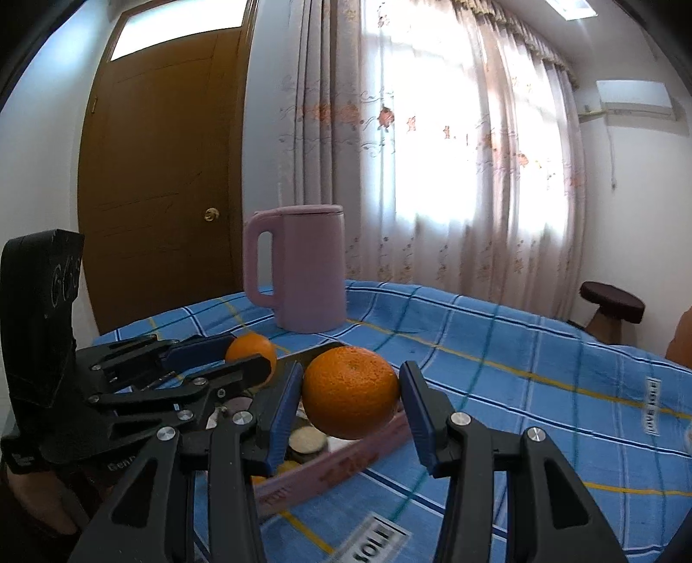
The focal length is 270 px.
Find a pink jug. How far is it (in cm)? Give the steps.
Position in the image: (308, 255)
Endpoints: (292, 206), (296, 332)
Span in pixels = √((296 - 292)² + (332 - 206)²) = 126 px
Actual span ≈ 21.3 cm
Distance from the camera = focal length · actual span / span in pixels = 270 · 21.3 / 126 = 45.6 cm
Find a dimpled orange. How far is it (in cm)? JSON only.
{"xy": [349, 383], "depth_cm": 10.6}
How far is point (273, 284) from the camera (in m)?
0.458
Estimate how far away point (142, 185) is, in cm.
73.8
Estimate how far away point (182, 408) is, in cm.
9.7
